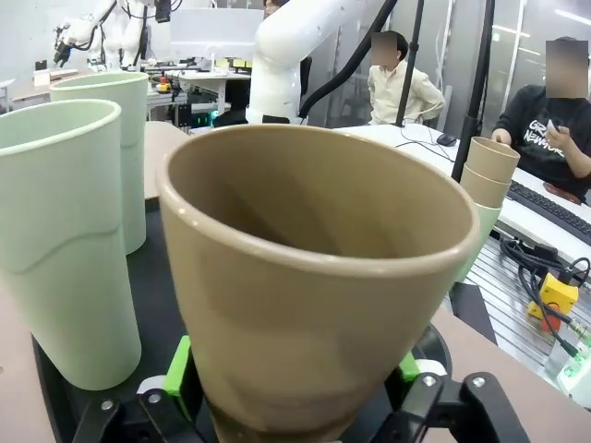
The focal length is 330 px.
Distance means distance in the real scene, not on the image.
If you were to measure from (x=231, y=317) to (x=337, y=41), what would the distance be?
3.734 m

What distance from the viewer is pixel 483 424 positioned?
0.242 feet

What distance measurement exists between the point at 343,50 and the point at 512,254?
3229 mm

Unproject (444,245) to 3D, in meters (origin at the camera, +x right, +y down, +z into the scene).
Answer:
(0.041, 0.005, 0.085)

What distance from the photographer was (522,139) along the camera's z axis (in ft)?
4.108

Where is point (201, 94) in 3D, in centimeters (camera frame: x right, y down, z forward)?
(-70.5, -99.6, 233.1)

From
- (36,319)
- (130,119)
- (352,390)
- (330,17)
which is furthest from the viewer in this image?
(330,17)

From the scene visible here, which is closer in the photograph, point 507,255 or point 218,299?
point 218,299

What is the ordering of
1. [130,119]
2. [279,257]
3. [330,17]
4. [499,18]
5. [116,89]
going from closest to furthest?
[279,257]
[116,89]
[130,119]
[330,17]
[499,18]

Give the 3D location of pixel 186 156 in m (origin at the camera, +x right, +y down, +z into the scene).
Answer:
(-0.030, -0.020, 0.089)

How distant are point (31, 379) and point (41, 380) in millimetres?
30

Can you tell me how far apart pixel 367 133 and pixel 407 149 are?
0.550ft

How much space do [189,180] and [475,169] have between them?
19.01 inches

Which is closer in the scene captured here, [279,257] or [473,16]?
[279,257]

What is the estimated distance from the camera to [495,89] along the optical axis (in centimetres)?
204.7

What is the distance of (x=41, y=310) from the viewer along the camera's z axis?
0.118 meters

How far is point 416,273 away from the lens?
0.054 meters

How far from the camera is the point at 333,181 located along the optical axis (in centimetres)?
11.6

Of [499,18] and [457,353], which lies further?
[499,18]

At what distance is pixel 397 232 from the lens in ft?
0.350

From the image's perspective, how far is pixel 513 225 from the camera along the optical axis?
25.97 inches

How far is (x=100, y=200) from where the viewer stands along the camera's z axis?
120mm

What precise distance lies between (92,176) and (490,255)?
2.417 ft
